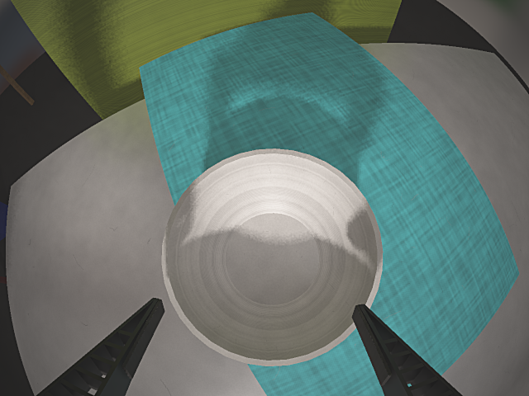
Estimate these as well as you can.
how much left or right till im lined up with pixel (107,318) 10.9 centimetres left
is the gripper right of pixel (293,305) Nope
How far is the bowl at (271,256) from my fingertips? 4.8 centimetres
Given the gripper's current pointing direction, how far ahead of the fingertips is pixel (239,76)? 14.3 centimetres
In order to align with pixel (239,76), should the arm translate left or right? Left
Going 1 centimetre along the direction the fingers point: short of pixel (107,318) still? Yep
